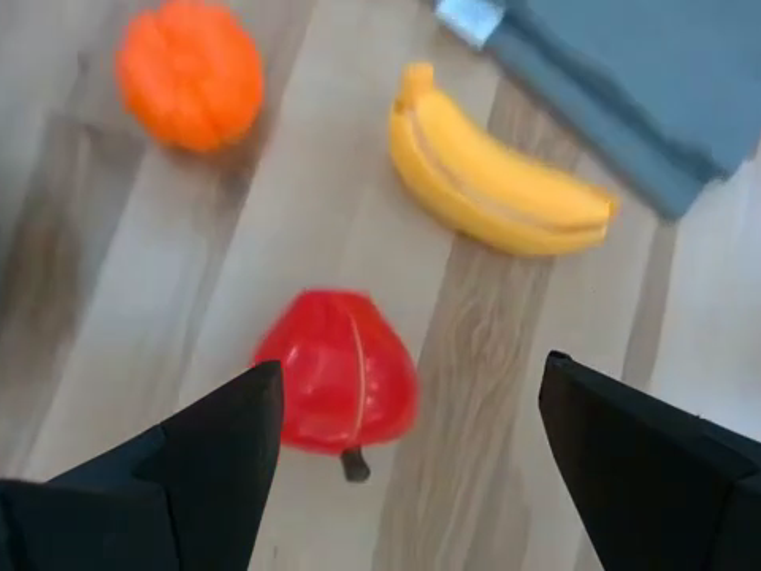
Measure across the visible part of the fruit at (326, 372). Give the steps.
Real span ≈ 5.5 cm
Endpoints: (272, 325), (399, 435)
Apparent span = sqrt((399 - 272)^2 + (435 - 325)^2) = 168 px
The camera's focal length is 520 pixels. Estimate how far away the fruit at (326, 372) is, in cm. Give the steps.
Depth = focal length * real span / apparent span = 520 * 5.5 / 168 = 17.0 cm
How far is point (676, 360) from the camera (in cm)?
23.1
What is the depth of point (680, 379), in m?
0.231
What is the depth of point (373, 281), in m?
0.214
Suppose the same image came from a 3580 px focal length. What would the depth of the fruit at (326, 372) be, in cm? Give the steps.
Depth = focal length * real span / apparent span = 3580 * 5.5 / 168 = 117.2 cm
